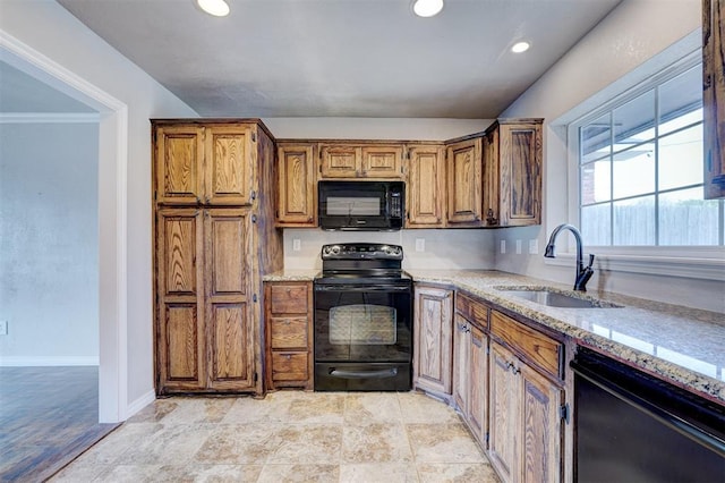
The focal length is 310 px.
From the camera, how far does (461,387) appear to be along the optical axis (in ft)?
6.81

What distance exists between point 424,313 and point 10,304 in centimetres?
397

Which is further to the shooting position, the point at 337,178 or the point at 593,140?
the point at 337,178

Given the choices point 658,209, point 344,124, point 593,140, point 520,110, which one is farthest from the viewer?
point 344,124

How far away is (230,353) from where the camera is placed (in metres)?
2.36

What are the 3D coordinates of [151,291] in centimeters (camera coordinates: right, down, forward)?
(-160, 38, 233)

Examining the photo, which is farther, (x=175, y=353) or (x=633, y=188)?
(x=175, y=353)

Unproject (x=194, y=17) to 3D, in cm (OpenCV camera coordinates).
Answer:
(-95, -127, 174)

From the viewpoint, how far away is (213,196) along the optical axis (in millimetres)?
2346

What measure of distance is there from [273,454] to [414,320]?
132 cm

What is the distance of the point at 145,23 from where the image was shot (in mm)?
1807

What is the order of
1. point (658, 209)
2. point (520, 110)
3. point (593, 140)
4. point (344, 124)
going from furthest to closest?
point (344, 124) → point (520, 110) → point (593, 140) → point (658, 209)

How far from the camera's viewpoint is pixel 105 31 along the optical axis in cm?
188

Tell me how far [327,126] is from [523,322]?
2.60 meters

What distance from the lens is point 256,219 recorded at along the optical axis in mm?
2373

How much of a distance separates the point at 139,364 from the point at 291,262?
56.9 inches

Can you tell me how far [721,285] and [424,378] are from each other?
1.80m

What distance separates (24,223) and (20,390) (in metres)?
1.57

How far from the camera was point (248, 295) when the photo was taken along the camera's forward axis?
2369mm

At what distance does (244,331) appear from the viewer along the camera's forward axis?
2.37 m

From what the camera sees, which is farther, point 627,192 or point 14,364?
point 14,364

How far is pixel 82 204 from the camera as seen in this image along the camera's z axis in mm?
3043

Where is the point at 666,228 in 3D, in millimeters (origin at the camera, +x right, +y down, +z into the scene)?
(1477, -63, 1495)
